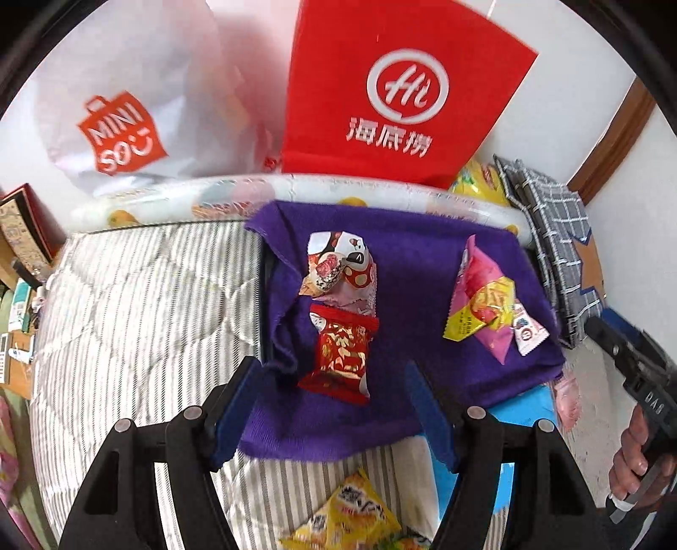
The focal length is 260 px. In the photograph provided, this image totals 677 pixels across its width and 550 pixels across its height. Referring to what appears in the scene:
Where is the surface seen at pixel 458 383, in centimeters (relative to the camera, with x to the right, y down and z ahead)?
(11.7, 8.5, 21.5)

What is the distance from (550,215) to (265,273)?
1.300ft

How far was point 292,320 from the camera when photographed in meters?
0.205

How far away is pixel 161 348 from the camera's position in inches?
7.06

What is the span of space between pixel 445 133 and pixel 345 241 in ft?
0.625

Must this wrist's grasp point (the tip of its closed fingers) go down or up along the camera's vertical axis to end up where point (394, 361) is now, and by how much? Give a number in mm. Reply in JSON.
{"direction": "down", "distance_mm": 24}

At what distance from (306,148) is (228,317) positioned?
19.4cm

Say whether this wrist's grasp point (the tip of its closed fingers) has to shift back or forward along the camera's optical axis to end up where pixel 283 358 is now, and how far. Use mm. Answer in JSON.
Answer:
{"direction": "forward", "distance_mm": 40}

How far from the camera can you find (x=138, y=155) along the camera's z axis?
169 millimetres

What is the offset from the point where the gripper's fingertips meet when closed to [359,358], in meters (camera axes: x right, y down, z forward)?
(0.018, 0.012, 0.052)

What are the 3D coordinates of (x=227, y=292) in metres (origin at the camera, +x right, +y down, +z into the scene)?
(-0.095, -0.001, 0.217)

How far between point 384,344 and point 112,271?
0.283 metres

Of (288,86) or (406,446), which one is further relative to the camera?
(288,86)

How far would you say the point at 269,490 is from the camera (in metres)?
0.147

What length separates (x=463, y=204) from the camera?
0.907 feet

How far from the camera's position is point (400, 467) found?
163 millimetres

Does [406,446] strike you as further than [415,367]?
Yes

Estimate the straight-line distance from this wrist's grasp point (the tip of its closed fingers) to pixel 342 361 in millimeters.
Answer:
49

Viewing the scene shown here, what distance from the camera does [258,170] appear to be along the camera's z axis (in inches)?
11.09

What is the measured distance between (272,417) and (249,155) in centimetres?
26.4

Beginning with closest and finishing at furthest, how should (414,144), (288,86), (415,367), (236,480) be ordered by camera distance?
(415,367) → (236,480) → (288,86) → (414,144)

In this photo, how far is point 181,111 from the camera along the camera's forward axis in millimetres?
150

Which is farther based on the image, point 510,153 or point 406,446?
point 510,153

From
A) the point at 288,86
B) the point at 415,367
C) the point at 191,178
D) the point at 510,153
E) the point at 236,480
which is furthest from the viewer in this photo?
the point at 510,153

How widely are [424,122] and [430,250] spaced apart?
14.7cm

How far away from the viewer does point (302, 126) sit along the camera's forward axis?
227mm

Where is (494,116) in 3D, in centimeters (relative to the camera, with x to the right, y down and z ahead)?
(17.9, -19.8, 19.8)
